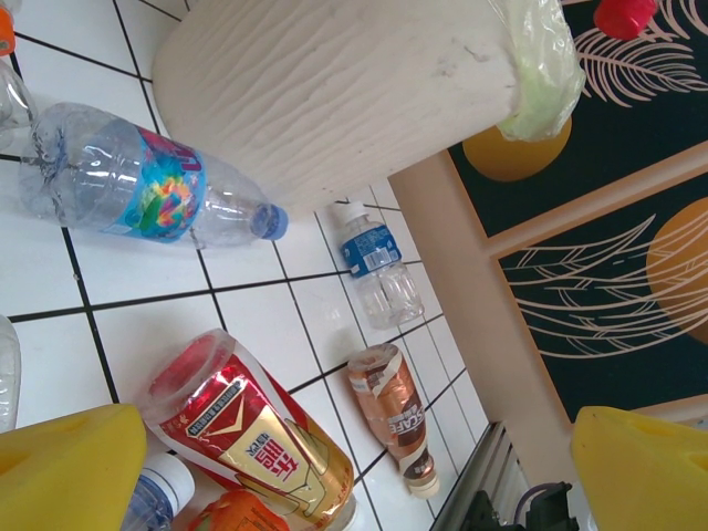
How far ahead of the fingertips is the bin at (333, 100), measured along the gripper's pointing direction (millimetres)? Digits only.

266

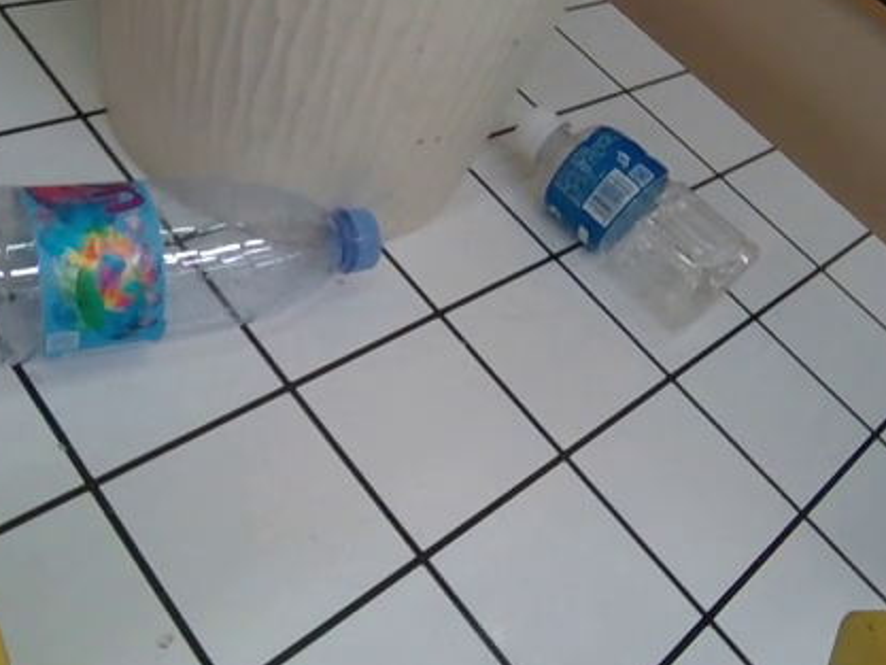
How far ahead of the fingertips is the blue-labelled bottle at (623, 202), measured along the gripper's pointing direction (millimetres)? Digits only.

397

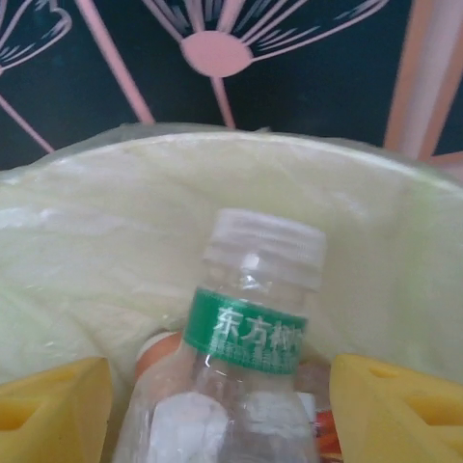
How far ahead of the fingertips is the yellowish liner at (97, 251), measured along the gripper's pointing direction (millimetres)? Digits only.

74

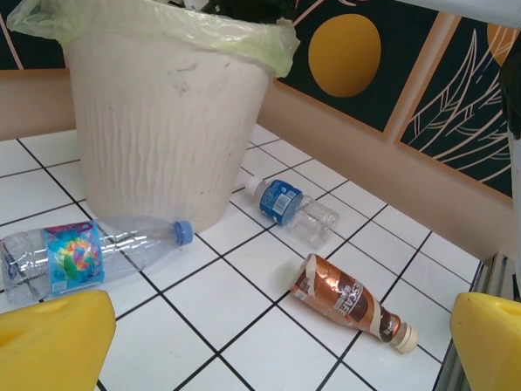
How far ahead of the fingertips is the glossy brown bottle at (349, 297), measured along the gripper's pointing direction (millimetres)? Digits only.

239

